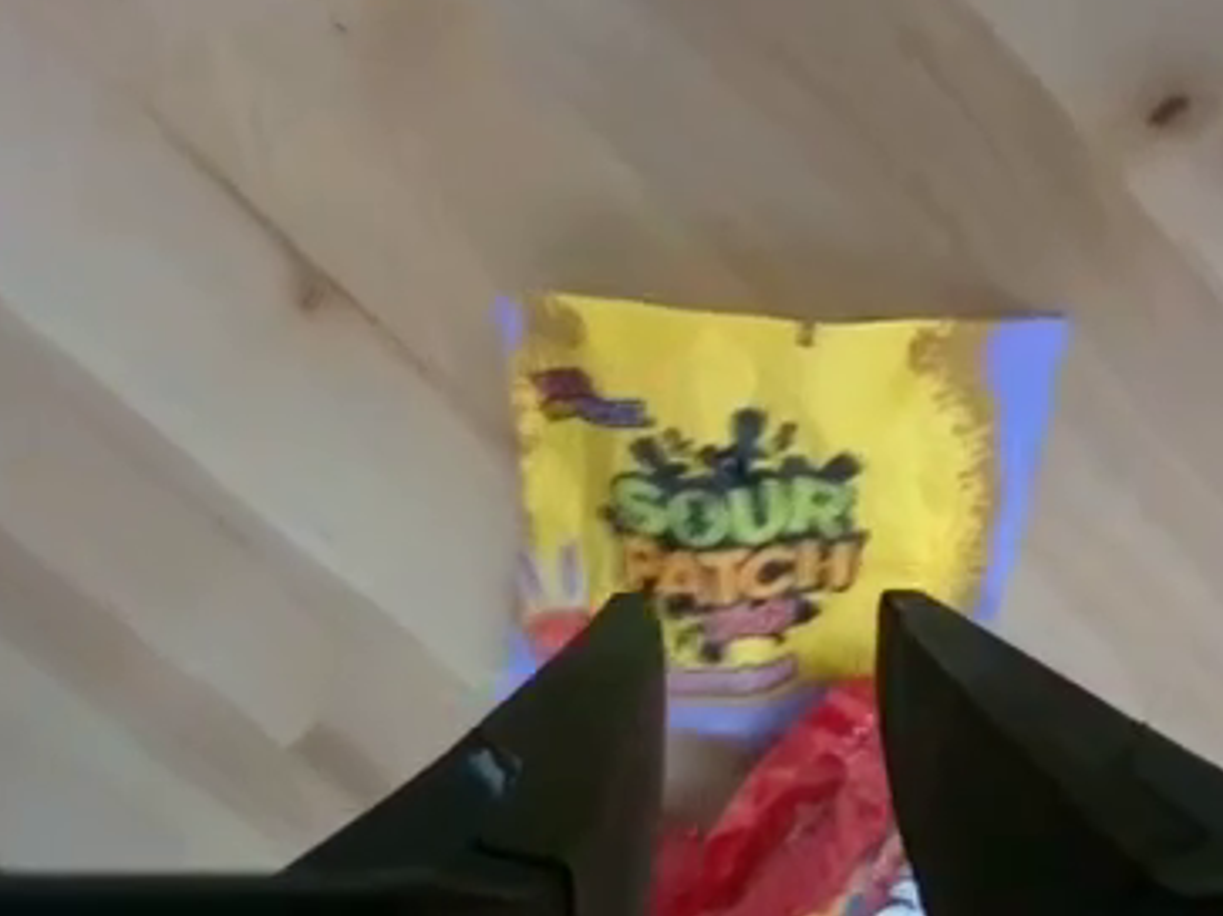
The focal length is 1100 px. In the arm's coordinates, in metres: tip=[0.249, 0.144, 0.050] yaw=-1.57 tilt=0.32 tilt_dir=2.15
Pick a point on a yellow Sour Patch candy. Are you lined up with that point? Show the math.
Yellow Sour Patch candy: at (776, 466)
Spot straight below the gripper: (863, 446)
Offset right in the picture ≈ -0.011 m
Offset up in the picture ≈ -0.004 m
Picture right, in the arm's axes = (cos(yaw), sin(yaw)) = (cos(-1.57), sin(-1.57)) = (0.001, -1.000)
Picture up, in the arm's axes = (-sin(yaw), cos(yaw)) = (1.000, 0.001)
Move = offset right × picture right + offset up × picture up = -0.011 × (0.001, -1.000) + (-0.004) × (1.000, 0.001) = (-0.004, 0.011) m
New position = tip + move = (0.249, 0.144) + (-0.004, 0.011) = (0.245, 0.155) m
Length of the move = √((-0.004)² + 0.011²) = 0.012 m
Lined up (within 0.02 m)? 0.012 < 0.02, so yes
